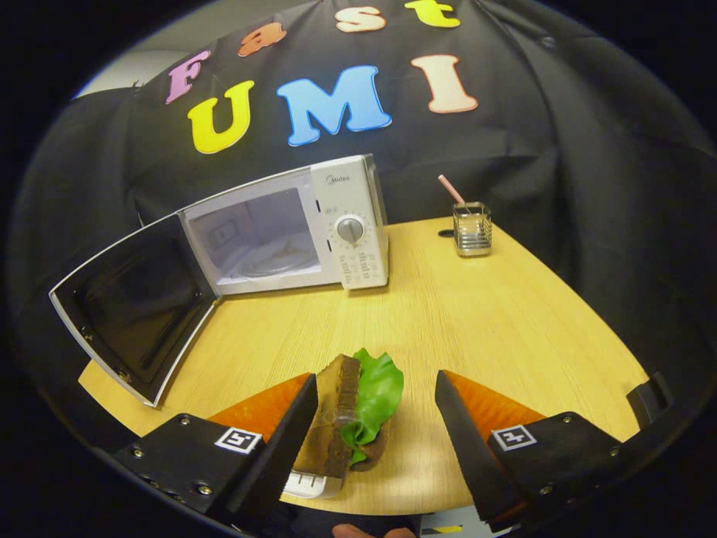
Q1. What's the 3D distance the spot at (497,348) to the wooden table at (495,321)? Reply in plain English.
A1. They're about 6.2 centimetres apart.

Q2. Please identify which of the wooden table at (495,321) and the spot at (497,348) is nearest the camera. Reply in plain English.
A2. The spot at (497,348) is in front.

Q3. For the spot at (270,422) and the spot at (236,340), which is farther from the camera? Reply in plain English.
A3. The spot at (236,340).

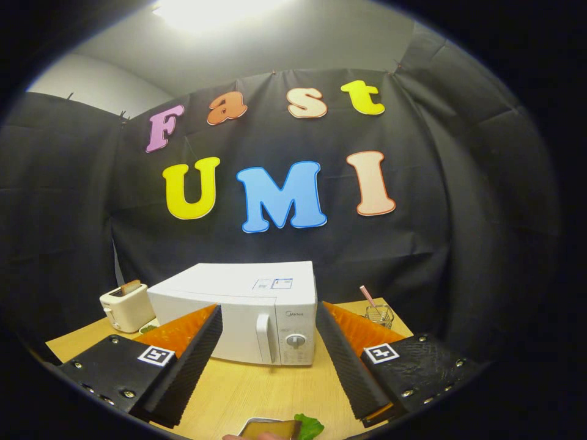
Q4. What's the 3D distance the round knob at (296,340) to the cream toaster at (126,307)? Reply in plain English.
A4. They're about 58.8 centimetres apart.

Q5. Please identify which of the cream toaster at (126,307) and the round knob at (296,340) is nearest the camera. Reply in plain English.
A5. The round knob is in front.

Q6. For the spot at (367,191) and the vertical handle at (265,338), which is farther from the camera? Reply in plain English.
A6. The spot at (367,191).

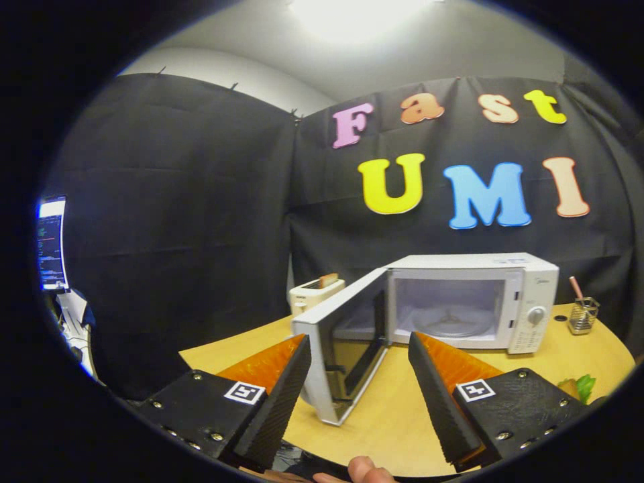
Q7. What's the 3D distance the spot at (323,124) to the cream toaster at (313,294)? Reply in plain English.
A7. They're about 114.9 centimetres apart.

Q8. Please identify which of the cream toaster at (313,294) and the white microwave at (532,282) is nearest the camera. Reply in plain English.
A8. The white microwave is in front.

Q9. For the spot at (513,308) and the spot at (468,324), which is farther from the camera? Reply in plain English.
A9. The spot at (468,324).

